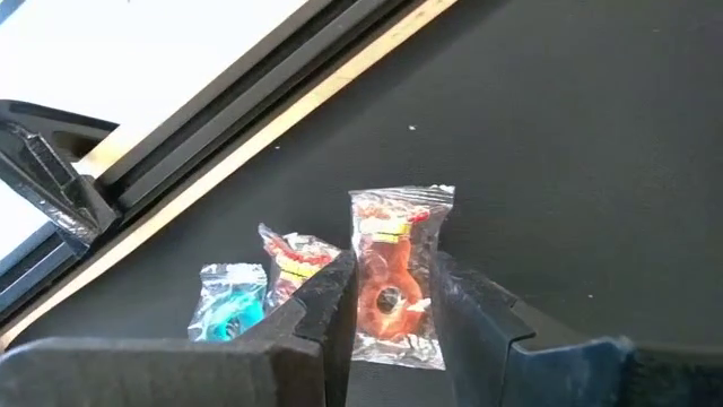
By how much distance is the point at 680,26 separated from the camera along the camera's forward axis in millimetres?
128

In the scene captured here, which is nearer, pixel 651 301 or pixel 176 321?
pixel 651 301

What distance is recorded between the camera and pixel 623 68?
13.1cm

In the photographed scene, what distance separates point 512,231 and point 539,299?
0.089 feet

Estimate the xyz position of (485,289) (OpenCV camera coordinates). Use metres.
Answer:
(0.026, 0.018, 0.079)

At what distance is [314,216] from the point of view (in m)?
0.154

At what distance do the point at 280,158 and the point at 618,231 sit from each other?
0.134m

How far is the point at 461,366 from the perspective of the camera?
8.1 cm

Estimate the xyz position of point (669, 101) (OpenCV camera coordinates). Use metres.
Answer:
(0.108, -0.037, 0.128)

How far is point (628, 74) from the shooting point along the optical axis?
0.131 meters

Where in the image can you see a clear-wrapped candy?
(394,277)

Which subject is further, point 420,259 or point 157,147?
point 157,147

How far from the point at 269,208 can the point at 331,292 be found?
9.0 centimetres

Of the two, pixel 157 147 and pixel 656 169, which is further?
pixel 157 147

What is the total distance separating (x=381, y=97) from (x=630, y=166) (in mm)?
96

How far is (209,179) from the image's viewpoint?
0.524ft

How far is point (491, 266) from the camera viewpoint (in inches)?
5.50

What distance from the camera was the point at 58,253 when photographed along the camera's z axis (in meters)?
0.159
